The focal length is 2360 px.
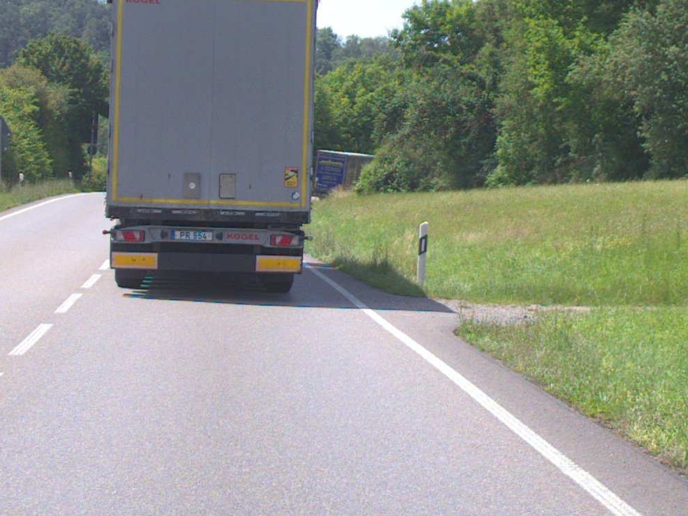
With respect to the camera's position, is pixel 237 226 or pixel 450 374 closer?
pixel 450 374

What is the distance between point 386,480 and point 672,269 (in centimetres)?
2143

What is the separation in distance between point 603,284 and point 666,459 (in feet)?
61.3

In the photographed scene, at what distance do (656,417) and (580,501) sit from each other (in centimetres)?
400

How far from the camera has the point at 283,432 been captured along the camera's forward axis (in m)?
14.4

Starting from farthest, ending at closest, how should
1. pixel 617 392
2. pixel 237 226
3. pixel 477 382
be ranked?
pixel 237 226, pixel 477 382, pixel 617 392

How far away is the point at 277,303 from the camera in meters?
29.1

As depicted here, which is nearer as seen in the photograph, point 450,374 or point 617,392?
point 617,392

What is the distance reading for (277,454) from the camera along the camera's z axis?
13.2 m

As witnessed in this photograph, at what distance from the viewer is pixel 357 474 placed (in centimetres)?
1237

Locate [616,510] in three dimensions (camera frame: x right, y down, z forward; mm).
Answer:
(1291, 1190, 11265)

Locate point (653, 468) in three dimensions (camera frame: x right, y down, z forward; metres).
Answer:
(1.70, 1.15, 13.08)

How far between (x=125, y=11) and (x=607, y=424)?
13853 mm

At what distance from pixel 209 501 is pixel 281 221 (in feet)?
57.1

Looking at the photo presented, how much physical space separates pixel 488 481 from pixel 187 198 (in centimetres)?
1644

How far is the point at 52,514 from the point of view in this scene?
10826 millimetres

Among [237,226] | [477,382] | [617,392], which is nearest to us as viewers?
[617,392]

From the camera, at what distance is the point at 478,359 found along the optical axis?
2076 centimetres

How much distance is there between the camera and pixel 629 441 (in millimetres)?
14414

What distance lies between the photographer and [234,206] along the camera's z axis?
93.7ft

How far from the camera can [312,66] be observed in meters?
28.5

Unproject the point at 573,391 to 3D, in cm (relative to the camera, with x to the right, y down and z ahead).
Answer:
(170, 98, 1756)
